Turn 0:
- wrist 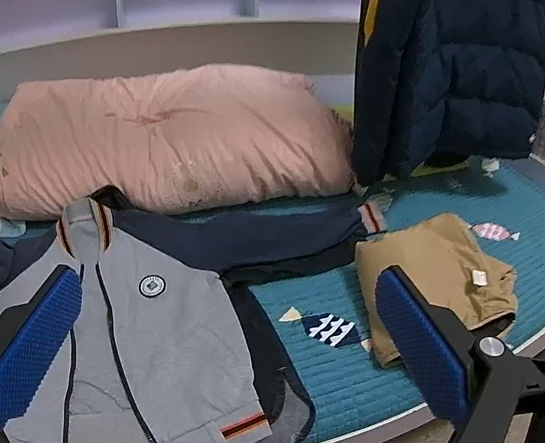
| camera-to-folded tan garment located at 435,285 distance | 55.2 centimetres |
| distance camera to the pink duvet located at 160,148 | 76.1 centimetres |
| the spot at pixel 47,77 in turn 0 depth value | 106.8 centimetres |
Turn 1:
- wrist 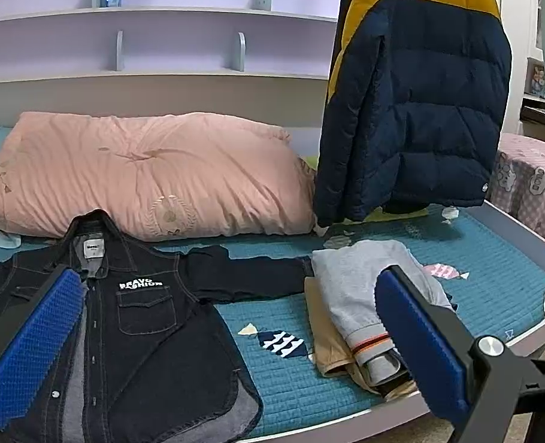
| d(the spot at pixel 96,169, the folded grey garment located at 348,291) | 66.7 centimetres |
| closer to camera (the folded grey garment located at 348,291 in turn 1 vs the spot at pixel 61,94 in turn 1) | the folded grey garment located at 348,291 in turn 1 |
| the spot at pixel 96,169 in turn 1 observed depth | 85.1 centimetres |
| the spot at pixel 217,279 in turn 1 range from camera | 80.2 centimetres |
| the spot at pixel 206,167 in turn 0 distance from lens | 76.3 centimetres |
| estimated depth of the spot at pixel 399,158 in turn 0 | 74.7 centimetres |
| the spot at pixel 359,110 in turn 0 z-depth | 72.7 centimetres |
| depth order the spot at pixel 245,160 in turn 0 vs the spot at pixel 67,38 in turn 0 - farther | the spot at pixel 67,38 in turn 0 |
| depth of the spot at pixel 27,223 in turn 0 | 74.9 centimetres |
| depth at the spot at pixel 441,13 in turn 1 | 72.1 centimetres |
